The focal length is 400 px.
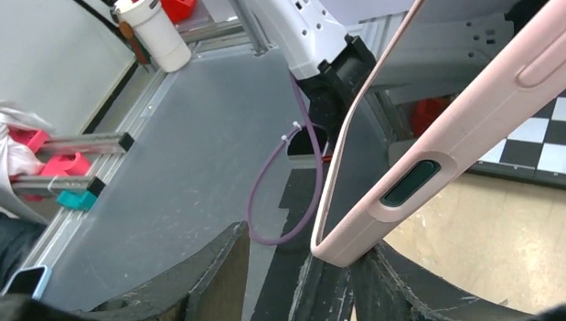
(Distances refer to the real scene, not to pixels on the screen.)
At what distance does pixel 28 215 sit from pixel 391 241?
0.832 meters

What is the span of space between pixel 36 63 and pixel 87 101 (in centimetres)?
39.5

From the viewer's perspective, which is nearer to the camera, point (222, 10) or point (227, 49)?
point (227, 49)

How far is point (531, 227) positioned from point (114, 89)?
310.6 cm

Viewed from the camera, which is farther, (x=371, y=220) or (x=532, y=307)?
(x=532, y=307)

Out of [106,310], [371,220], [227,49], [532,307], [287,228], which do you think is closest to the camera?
[106,310]

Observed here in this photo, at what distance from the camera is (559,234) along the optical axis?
36.7cm

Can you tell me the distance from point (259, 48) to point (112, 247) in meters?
0.465

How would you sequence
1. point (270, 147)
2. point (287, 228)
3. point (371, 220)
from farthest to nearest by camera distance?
point (270, 147) → point (287, 228) → point (371, 220)

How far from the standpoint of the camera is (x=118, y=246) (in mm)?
617

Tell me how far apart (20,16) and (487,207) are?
2.863 meters

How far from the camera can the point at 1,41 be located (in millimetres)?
2361

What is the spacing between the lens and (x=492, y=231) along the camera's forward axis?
1.299ft

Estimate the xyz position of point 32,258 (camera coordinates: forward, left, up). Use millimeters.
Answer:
(694, 433, -170)

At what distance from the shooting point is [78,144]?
2.790 feet

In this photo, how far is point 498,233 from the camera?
1.286 ft

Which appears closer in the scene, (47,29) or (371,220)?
(371,220)

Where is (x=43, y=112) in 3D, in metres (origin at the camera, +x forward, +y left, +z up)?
(2.568, 1.507, 0.297)

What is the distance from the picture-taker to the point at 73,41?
2760 mm

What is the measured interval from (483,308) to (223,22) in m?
1.136

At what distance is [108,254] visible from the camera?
61.5cm

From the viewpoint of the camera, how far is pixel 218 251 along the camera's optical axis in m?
0.107

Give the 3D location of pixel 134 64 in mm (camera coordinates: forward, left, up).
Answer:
(3194, 1156, 749)
